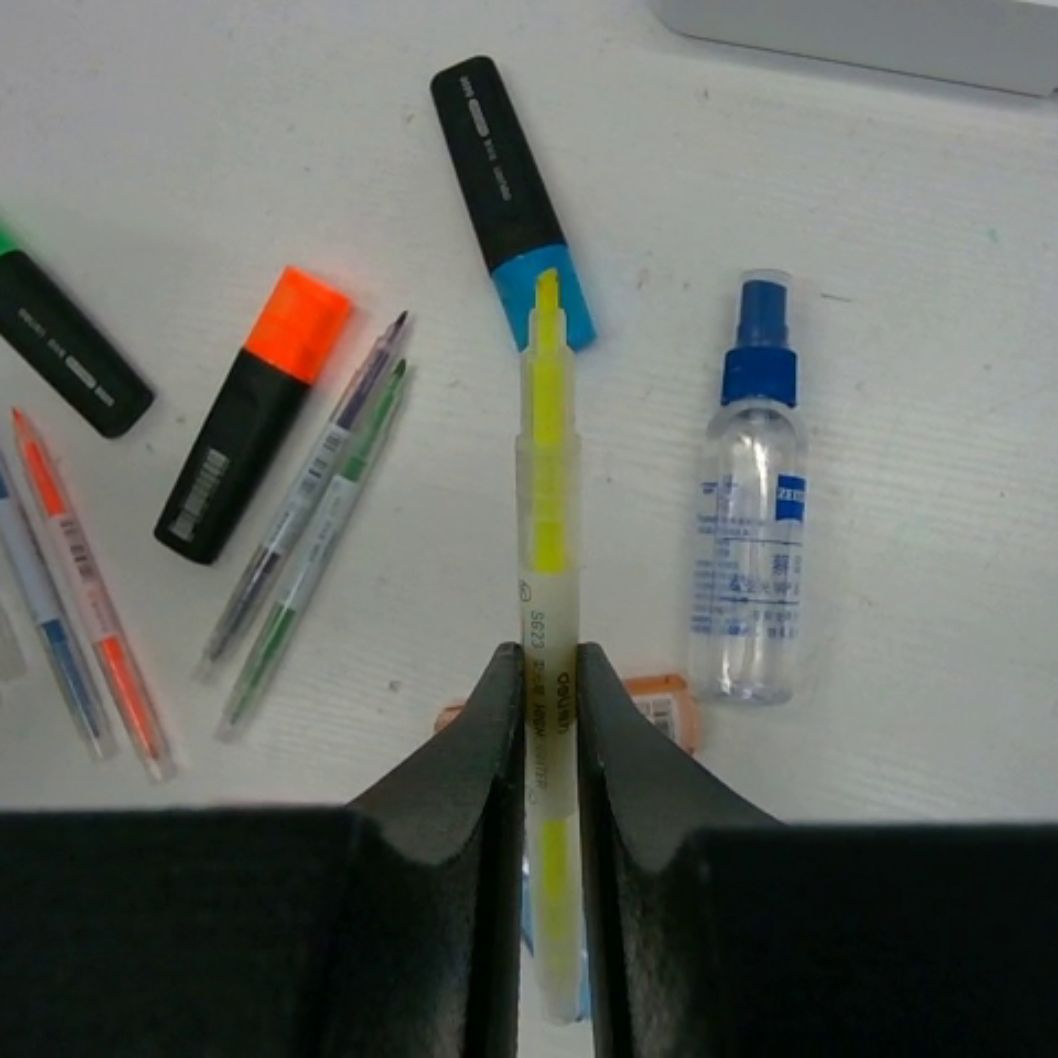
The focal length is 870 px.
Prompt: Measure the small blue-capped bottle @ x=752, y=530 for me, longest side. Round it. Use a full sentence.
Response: At its longest, the small blue-capped bottle @ x=752, y=530 measures roughly 13 cm.

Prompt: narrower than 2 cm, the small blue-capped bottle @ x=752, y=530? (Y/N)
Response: N

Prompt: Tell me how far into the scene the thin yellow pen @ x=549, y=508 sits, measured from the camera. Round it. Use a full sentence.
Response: From the look of it, the thin yellow pen @ x=549, y=508 is 13 cm from the camera.

